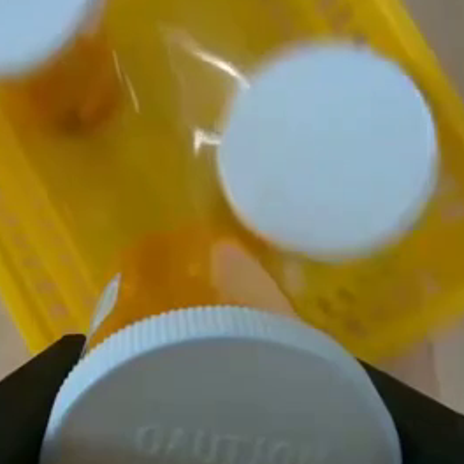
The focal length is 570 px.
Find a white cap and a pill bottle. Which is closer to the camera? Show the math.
White cap: pixel (222, 450), depth ≈ 6.6 cm
Pill bottle: pixel (2, 4), depth ≈ 12.4 cm
Depths: 6.6 < 12.4
Closer to the camera: white cap
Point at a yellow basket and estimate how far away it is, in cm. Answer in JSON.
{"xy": [58, 197], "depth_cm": 18.9}
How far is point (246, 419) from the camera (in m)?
0.065
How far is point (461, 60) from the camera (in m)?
0.180
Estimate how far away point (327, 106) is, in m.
0.116
